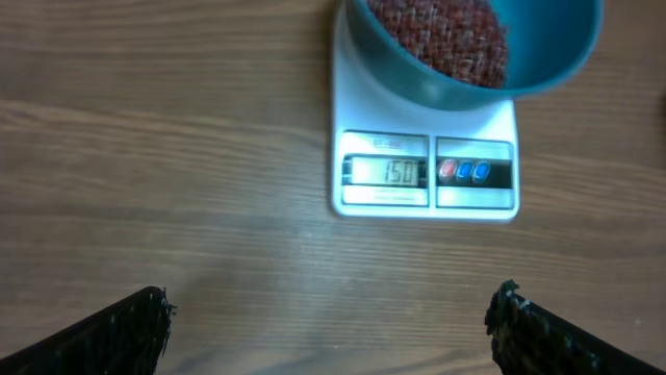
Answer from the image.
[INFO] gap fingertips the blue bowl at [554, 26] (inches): 10
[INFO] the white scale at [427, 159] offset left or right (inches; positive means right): +3
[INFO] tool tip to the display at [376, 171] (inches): 7
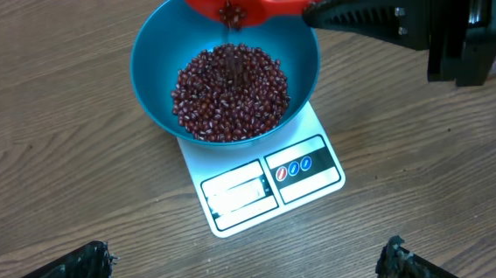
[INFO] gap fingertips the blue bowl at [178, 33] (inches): 10
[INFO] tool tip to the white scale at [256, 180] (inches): 8
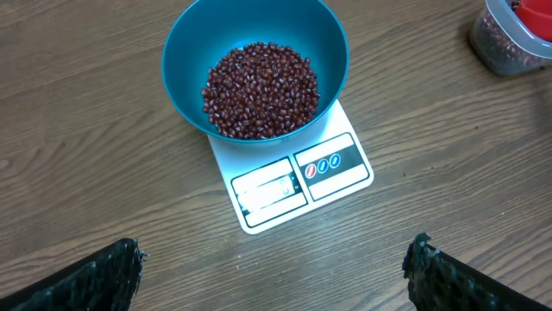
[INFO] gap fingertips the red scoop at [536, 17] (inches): 15
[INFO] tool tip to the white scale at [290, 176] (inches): 8
